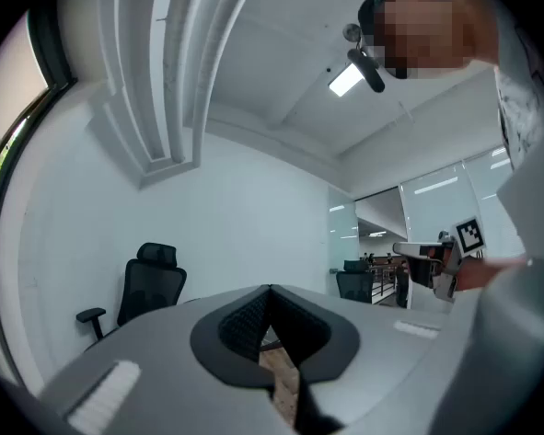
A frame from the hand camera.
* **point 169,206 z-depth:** 1.18 metres
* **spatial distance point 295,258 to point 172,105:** 1.93 metres
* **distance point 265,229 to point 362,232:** 3.59 metres
